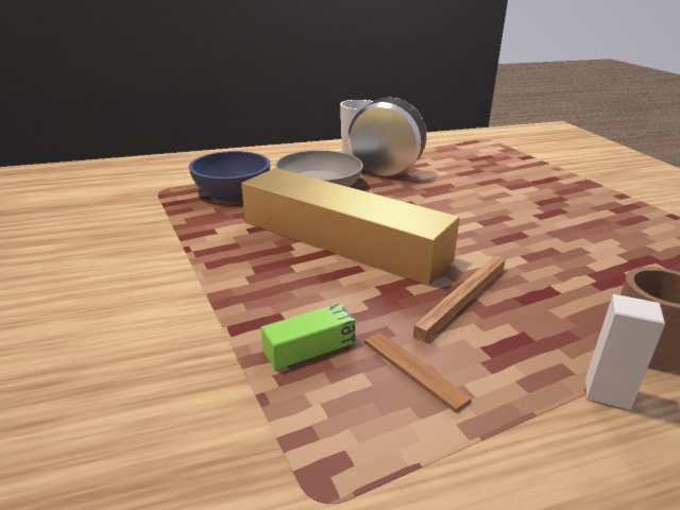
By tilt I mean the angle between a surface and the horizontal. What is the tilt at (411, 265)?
90 deg
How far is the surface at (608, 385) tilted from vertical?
0 deg
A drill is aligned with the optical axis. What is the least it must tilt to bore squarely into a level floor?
60 deg
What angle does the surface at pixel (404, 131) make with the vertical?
0 deg
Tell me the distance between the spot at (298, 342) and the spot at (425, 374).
79 millimeters
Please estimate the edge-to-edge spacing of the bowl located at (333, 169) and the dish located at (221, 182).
5 millimeters
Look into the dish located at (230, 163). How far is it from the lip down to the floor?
25 millimeters
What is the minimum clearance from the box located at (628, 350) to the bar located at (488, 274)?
92 millimeters
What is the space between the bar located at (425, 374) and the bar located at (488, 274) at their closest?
17 millimeters
